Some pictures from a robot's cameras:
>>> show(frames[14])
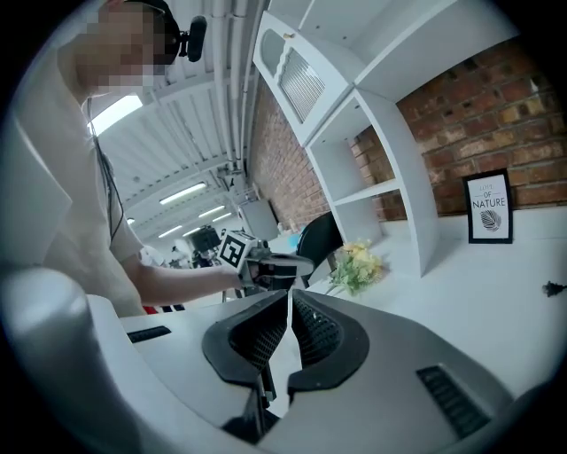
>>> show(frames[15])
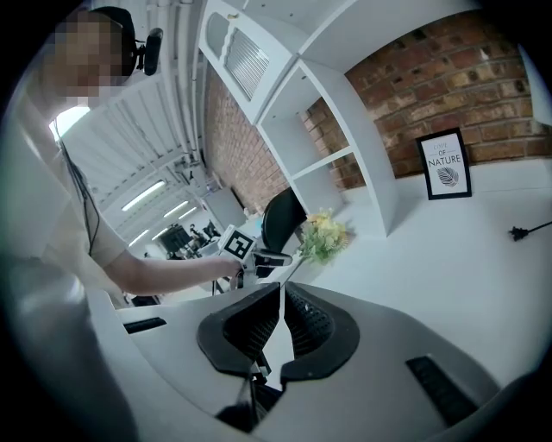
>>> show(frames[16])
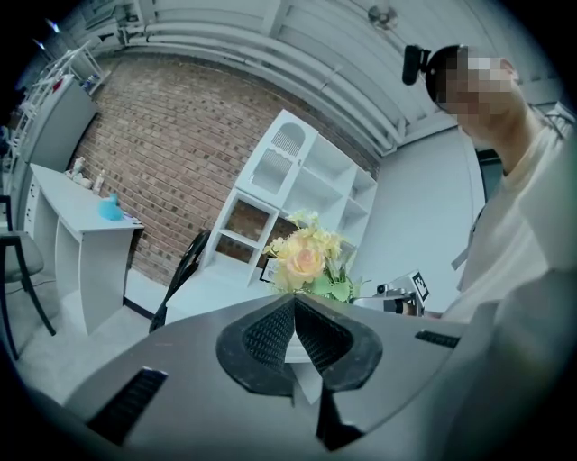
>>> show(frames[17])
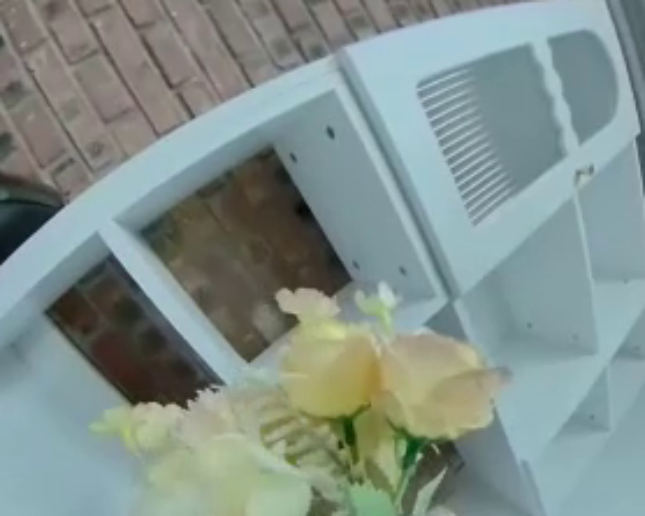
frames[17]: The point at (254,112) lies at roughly 309 millimetres from the camera.
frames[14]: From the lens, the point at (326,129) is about 358 millimetres away.
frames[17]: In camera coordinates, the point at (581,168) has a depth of 483 millimetres.
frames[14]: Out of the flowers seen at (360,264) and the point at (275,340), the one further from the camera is the flowers seen at (360,264).
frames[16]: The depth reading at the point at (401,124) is 1067 millimetres.
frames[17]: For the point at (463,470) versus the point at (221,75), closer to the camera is the point at (221,75).
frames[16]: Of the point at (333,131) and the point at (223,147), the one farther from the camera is the point at (333,131).
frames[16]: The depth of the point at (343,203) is 936 millimetres.
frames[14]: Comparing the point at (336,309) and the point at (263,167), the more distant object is the point at (263,167).
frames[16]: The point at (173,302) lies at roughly 331 millimetres from the camera.
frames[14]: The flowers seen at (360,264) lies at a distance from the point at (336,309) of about 334 millimetres.
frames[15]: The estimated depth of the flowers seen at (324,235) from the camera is 372 millimetres.
